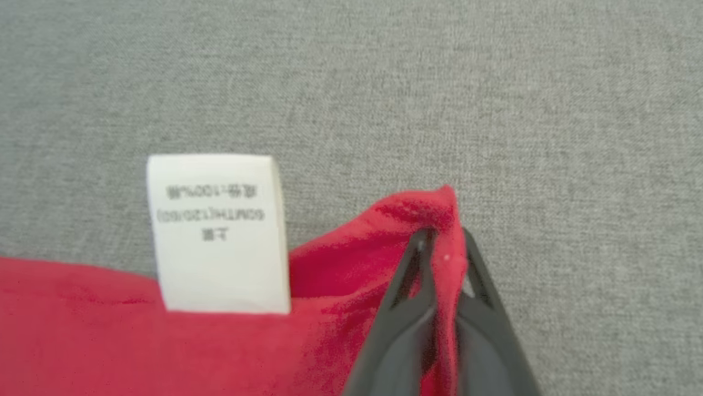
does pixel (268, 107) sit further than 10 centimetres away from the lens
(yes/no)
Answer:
yes
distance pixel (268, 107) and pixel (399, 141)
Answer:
4.9 centimetres
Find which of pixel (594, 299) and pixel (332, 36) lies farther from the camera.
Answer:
pixel (332, 36)
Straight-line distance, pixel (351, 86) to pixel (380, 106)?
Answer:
1.5 centimetres
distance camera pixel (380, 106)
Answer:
15.8 centimetres
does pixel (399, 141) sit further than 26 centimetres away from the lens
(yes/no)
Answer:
no
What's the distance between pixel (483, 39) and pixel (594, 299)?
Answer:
10.5 centimetres
